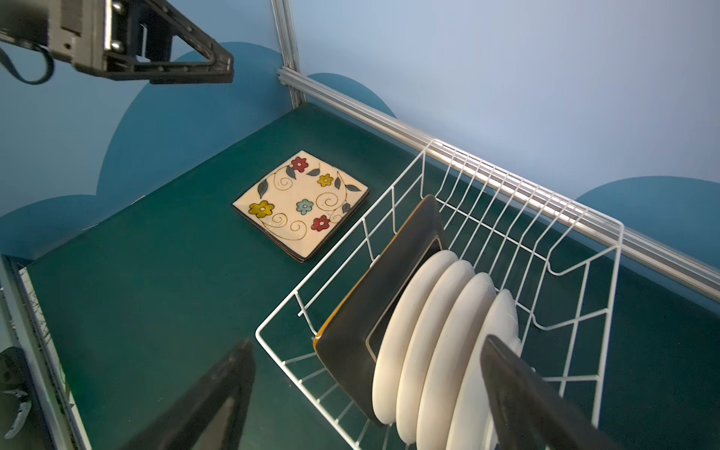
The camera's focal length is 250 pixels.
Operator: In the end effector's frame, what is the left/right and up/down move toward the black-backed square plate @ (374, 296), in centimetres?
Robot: The gripper should go 1.4 centimeters right and 8.9 centimeters down.
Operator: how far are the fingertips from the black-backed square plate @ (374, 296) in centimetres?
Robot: Something like 14.4 centimeters.
